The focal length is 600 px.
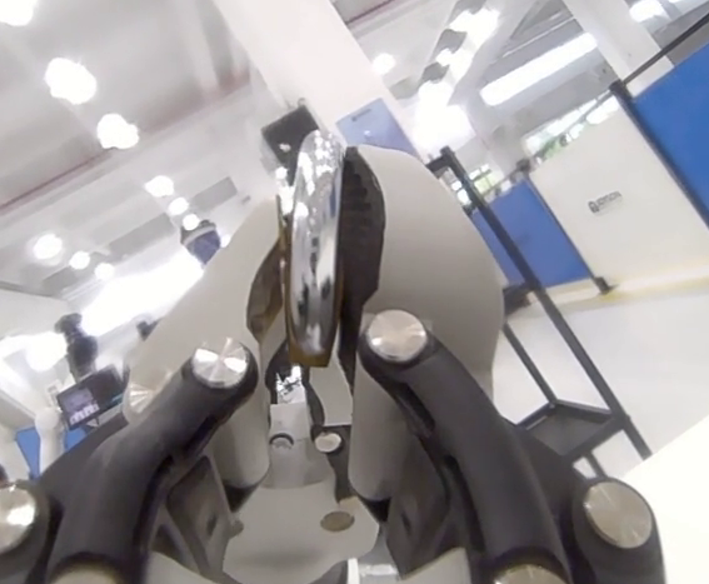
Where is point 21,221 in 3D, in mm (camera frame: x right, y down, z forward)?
(-3017, -608, 5224)

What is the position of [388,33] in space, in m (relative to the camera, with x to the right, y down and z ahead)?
(0.309, -2.427, 5.445)

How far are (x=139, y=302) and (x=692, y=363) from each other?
17.095 feet

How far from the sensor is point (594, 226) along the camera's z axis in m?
4.23

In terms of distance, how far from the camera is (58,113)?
432.5 cm

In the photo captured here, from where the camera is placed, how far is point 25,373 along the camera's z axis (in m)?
5.84

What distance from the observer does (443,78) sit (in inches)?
242.25

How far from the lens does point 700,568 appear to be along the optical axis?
461 mm

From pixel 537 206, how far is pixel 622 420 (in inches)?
139.76

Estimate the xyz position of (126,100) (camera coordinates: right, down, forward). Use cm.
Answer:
(-184.5, -151.8, 459.8)

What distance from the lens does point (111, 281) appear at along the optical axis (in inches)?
248.50

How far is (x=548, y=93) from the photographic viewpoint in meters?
6.13

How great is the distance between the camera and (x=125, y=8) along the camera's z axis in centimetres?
371.5

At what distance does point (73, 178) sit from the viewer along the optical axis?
5.05 metres
